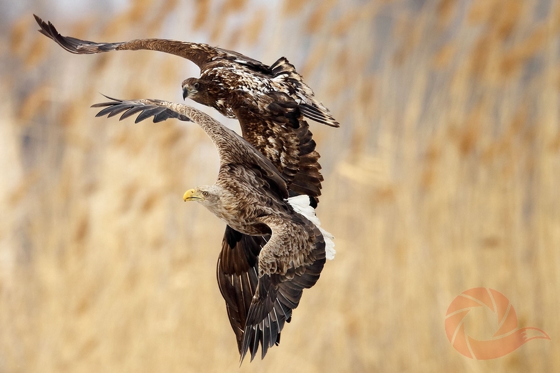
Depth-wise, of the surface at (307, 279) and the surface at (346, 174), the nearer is the surface at (307, 279).
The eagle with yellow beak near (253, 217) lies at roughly 4.2 m from the camera.
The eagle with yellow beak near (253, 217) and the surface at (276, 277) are 0.3 m apart.
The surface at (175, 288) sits 6.2 m from the camera.
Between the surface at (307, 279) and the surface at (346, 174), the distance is 2.0 m.
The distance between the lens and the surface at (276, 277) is 4.2 m.
